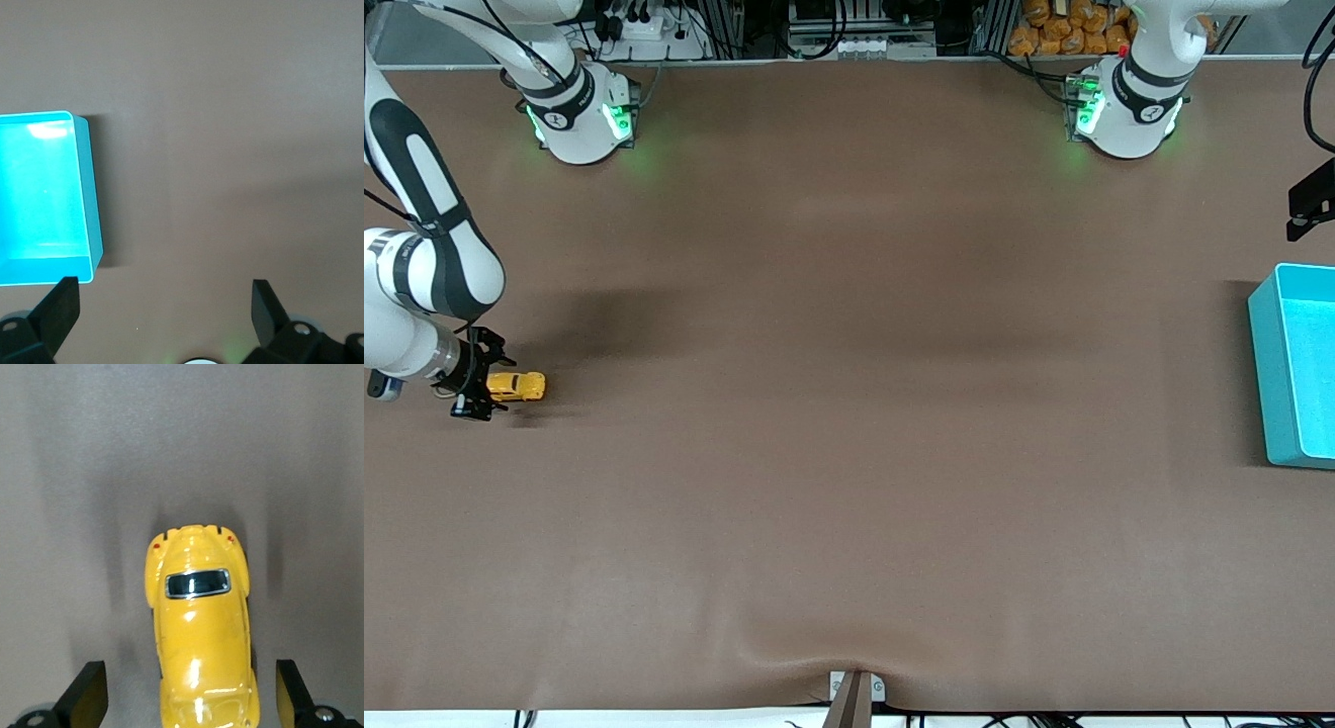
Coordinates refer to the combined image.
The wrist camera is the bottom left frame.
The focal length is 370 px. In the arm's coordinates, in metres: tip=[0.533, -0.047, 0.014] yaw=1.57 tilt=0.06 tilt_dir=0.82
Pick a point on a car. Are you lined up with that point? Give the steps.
Car: pixel (199, 646)
Going straight down, the gripper lands at: (191, 671)
Gap right in the picture ~ 0.004 m
Gap up in the picture ~ 0.017 m
Picture right, in the arm's axes = (cos(yaw), sin(yaw)) = (cos(1.57), sin(1.57)) = (0.001, 1.000)
Picture up, in the arm's axes = (-sin(yaw), cos(yaw)) = (-1.000, 0.001)
Move = gap right * picture right + gap up * picture up = 0.004 * (0.001, 1.000) + 0.017 * (-1.000, 0.001) = (-0.017, 0.004) m
New position = tip + move = (0.533, -0.047) + (-0.017, 0.004) = (0.516, -0.043) m
Distance to move = sqrt((-0.017)**2 + 0.004**2) = 0.017 m
Lined up (within 0.02 m)? 0.017 < 0.02, so yes
